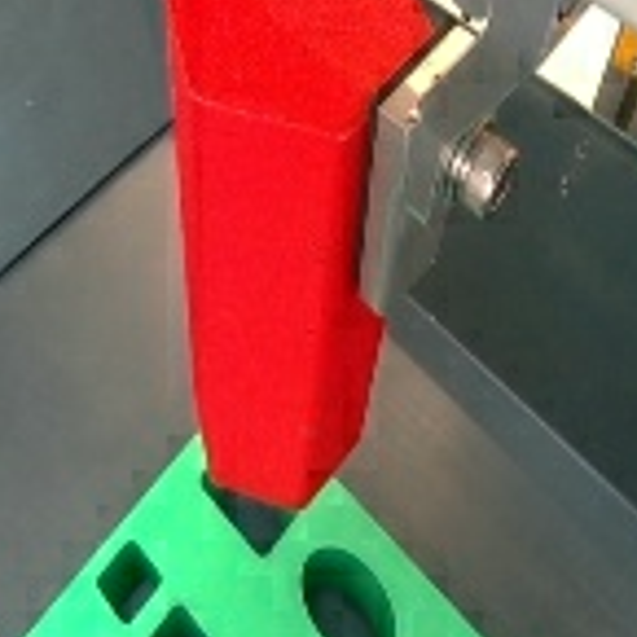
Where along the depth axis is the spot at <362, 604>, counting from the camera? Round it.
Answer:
16 inches
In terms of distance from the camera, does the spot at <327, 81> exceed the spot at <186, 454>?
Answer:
no
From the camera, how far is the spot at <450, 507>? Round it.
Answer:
18 inches
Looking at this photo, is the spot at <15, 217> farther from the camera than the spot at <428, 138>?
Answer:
yes
